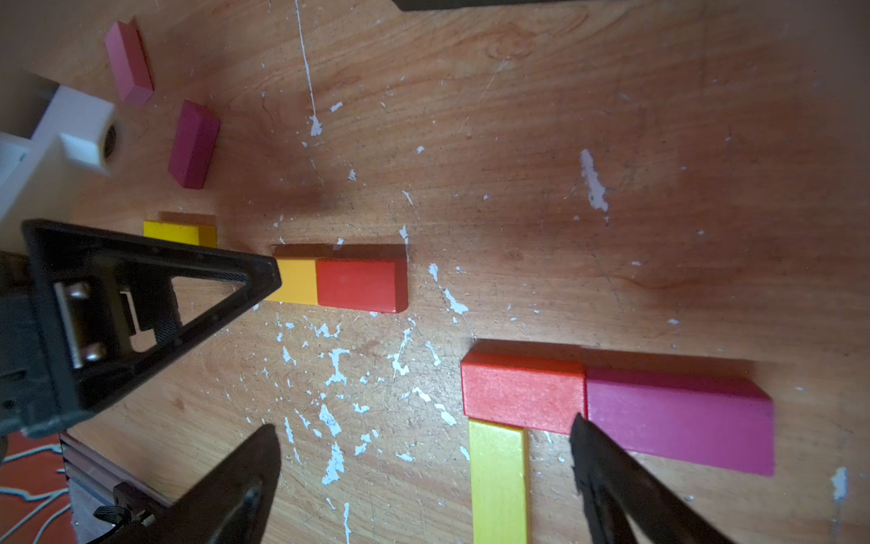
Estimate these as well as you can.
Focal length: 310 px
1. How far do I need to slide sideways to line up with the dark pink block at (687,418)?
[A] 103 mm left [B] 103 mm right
[B]
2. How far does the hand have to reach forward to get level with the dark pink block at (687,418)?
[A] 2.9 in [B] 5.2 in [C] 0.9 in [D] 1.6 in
[C]
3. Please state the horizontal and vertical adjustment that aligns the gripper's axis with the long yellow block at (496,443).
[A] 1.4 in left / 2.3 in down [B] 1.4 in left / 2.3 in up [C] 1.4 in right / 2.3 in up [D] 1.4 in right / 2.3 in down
[D]
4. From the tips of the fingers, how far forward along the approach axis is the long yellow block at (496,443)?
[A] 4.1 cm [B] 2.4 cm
[A]
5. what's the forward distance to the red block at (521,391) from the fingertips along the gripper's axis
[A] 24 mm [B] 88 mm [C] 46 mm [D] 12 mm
[C]
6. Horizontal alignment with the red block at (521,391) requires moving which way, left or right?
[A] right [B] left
[A]
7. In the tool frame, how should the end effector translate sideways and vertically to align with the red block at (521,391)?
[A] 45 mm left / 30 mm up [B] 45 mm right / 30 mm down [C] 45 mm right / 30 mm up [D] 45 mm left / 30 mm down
[B]
